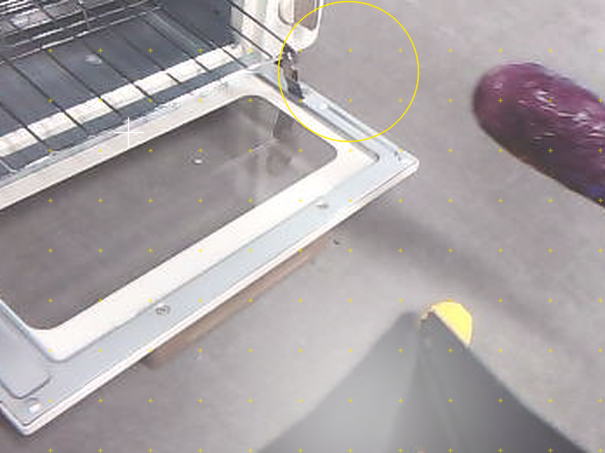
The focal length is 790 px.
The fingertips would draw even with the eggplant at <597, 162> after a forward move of two hundred thirty-four millimetres.
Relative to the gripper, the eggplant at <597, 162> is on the right.
